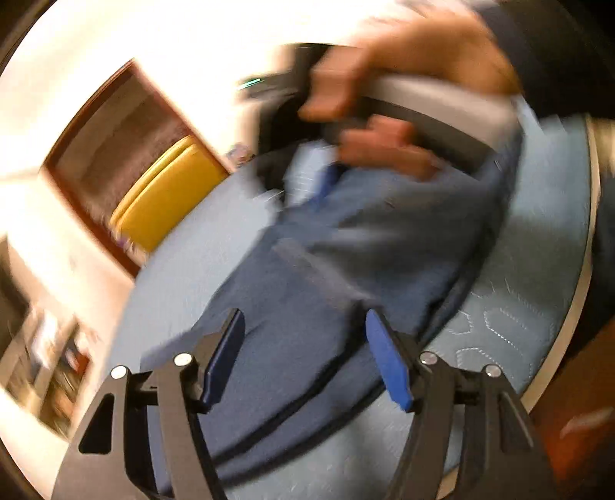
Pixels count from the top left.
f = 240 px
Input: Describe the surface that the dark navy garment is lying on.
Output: It is lying on a light blue surface with a stitched, quilted pattern.
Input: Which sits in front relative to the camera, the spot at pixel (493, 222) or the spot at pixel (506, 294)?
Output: The spot at pixel (506, 294).
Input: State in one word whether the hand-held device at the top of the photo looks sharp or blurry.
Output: Blurry
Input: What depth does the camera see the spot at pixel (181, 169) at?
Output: 136.5 cm.
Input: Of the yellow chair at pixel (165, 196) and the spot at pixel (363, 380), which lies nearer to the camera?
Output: The spot at pixel (363, 380).
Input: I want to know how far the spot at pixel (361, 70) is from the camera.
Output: 9.4 cm.
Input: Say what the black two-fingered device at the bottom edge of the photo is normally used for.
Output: It is a gripper, normally used for grasping and moving objects.
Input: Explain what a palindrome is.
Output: A palindrome is a word or phrase that reads the same forwards and backwards, such as "level".
